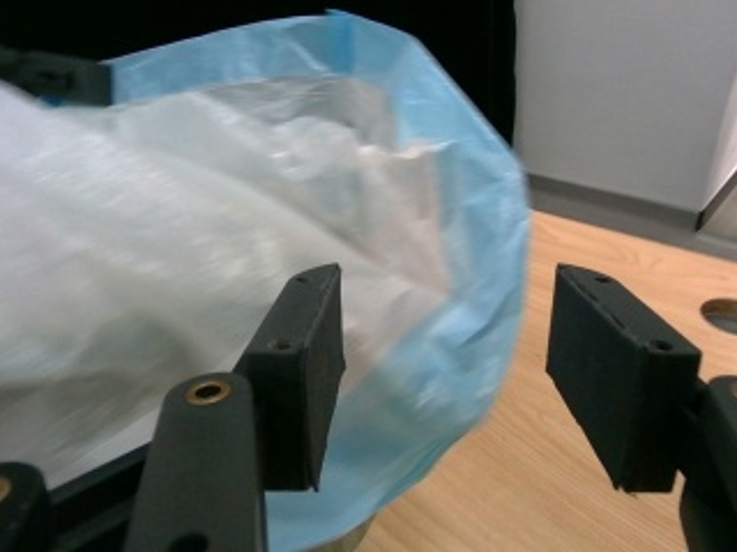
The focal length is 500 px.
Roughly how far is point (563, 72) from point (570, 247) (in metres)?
1.472

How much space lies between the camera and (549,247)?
49.6 cm

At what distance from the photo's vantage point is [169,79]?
26.2 centimetres

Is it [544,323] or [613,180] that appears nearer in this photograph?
[544,323]

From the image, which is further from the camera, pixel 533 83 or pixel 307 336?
pixel 533 83

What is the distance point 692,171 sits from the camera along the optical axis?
158.0 cm

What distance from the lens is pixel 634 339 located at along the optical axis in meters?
0.072

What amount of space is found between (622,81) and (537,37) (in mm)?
333

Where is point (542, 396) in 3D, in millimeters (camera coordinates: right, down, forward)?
(120, 83, 336)

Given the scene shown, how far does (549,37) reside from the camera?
167.9cm

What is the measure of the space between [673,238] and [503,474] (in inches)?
63.69

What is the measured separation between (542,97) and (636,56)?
347mm

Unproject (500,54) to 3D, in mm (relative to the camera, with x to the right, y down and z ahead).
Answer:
(462, -773, 1706)

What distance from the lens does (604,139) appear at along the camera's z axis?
5.635 ft

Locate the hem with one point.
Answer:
(489, 231)

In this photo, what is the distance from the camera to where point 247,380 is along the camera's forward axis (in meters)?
0.070

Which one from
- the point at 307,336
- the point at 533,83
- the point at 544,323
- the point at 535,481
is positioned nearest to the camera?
the point at 307,336

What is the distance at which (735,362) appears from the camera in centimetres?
33.7
